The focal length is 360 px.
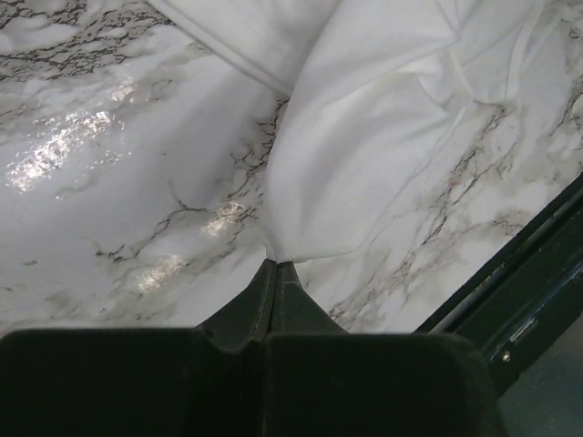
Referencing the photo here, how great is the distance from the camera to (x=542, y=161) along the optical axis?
31.2 cm

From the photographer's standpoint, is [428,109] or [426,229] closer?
[428,109]

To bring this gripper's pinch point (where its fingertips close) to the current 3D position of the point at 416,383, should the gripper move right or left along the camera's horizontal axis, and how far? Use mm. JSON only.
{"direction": "right", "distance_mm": 17}

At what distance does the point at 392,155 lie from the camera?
193mm

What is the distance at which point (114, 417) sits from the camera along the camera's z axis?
29 millimetres

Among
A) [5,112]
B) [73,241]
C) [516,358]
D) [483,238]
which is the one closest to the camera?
[5,112]

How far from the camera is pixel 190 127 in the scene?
0.657 ft

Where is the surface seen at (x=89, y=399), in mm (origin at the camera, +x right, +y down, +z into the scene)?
(-17, 15, 30)

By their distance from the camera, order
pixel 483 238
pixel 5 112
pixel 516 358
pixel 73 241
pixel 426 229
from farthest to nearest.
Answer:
pixel 516 358, pixel 483 238, pixel 426 229, pixel 73 241, pixel 5 112

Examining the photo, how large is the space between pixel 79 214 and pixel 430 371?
205 millimetres

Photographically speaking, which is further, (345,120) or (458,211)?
(458,211)

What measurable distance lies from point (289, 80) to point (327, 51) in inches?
1.15

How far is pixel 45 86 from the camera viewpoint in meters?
0.171

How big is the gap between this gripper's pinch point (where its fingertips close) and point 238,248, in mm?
86

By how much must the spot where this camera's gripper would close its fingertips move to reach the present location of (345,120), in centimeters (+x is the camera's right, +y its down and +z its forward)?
(3.4, -7.4, 4.3)

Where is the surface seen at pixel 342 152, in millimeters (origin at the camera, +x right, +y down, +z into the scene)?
(25, -37, 187)

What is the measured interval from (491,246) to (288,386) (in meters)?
0.337

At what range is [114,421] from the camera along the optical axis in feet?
0.095

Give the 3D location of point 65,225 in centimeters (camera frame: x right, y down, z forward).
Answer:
(-12.3, 0.1, 19.0)

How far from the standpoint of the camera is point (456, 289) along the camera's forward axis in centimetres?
31.6

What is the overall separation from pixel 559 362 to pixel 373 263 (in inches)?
12.16

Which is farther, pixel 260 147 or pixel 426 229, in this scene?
pixel 426 229

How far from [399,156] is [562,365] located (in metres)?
0.392

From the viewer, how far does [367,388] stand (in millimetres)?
31

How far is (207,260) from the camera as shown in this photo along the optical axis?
0.737ft

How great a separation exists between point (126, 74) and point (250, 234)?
0.372ft

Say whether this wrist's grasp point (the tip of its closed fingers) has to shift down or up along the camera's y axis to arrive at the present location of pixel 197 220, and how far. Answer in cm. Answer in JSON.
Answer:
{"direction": "up", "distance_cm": 2.0}
